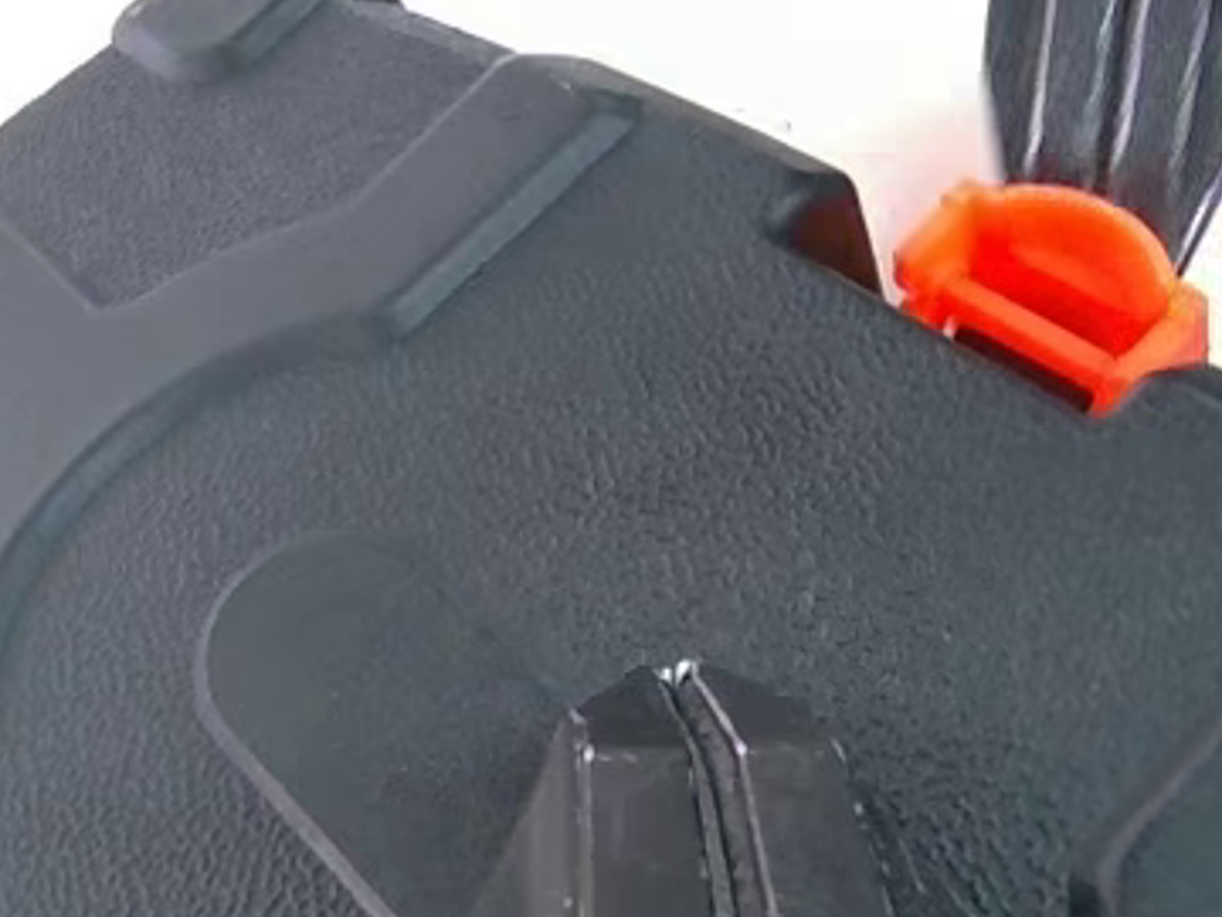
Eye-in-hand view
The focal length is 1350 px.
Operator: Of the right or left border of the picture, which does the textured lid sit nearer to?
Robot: Left.
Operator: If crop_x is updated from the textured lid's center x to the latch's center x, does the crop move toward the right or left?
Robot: Right.
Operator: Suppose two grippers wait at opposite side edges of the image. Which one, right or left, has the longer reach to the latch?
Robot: Left.
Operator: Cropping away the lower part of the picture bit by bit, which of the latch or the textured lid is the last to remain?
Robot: The latch.
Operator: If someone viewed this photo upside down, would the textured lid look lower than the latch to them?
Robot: No.
